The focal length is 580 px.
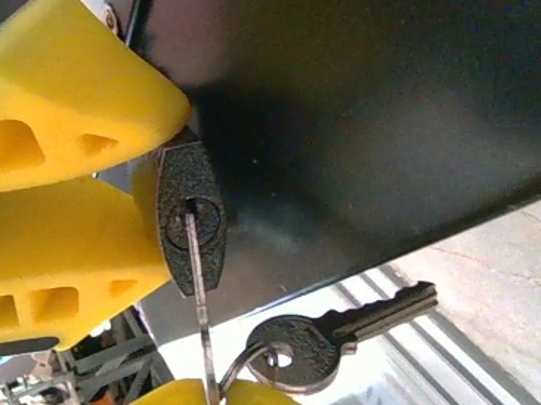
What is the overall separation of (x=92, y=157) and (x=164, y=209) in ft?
0.052

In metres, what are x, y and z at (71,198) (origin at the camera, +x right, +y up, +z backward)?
(-0.049, 0.001, -0.137)

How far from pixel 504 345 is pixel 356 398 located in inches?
7.23

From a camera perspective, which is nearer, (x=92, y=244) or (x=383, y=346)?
(x=92, y=244)

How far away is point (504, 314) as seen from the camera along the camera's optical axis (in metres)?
0.310

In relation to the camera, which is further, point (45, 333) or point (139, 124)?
point (45, 333)

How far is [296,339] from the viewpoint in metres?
0.105

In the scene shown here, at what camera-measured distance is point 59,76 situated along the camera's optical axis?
96 millimetres

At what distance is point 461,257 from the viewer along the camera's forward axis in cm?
32.5

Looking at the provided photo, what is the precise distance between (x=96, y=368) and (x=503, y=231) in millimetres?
3548

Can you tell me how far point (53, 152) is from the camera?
9.8 cm

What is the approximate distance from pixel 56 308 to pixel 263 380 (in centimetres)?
5.6

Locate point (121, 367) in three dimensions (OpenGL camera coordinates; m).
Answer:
(-0.914, -1.013, -3.504)

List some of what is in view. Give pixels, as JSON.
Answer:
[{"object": "key ring", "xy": [252, 358]}]

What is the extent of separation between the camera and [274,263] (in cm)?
13.0

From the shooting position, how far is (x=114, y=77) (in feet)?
0.342

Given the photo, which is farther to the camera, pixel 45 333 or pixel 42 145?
pixel 45 333

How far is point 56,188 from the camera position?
0.460ft
